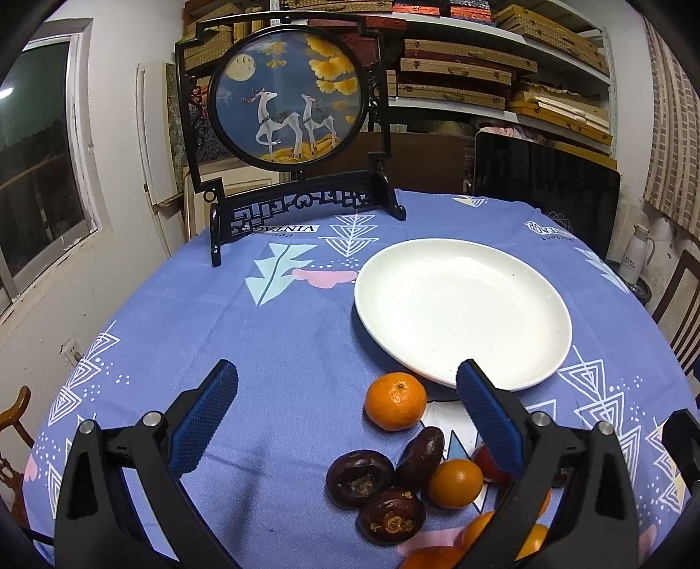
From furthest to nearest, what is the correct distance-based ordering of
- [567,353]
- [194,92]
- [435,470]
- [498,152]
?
[498,152], [194,92], [567,353], [435,470]

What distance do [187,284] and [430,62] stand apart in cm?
126.4

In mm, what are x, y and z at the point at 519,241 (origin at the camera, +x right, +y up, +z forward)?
(330, 88, 431)

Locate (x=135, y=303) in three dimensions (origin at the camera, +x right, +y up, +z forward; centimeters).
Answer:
(-33.2, -2.5, 32.8)

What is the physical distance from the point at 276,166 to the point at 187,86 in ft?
0.786

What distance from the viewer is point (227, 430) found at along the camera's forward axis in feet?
0.612

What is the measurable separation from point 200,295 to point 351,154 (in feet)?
3.473

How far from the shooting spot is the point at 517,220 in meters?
0.518

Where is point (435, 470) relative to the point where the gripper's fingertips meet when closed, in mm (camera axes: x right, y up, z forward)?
(57, -82, 4)

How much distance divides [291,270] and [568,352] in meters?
0.386

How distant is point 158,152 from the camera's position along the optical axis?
1.040m

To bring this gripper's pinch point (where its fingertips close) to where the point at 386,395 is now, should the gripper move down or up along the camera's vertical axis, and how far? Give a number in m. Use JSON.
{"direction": "down", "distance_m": 0.042}

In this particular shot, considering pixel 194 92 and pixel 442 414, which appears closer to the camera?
pixel 442 414

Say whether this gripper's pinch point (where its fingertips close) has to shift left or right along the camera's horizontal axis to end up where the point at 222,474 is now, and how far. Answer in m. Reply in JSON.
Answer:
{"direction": "left", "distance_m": 0.095}

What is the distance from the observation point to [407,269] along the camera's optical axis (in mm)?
352

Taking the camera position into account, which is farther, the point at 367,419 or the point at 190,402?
the point at 367,419

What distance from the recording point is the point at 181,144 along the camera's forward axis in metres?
1.175

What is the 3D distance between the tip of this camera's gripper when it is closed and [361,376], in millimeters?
114

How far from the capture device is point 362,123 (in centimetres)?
46.5

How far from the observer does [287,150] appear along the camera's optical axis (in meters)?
0.446

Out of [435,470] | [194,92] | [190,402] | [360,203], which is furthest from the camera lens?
[360,203]

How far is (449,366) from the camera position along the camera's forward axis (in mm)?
227

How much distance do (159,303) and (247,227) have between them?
231 mm

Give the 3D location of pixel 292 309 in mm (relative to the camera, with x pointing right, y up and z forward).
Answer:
(-64, -27, 316)

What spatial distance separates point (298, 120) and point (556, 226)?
24.99 inches

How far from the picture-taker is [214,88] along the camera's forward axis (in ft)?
1.068

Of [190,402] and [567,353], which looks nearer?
[190,402]
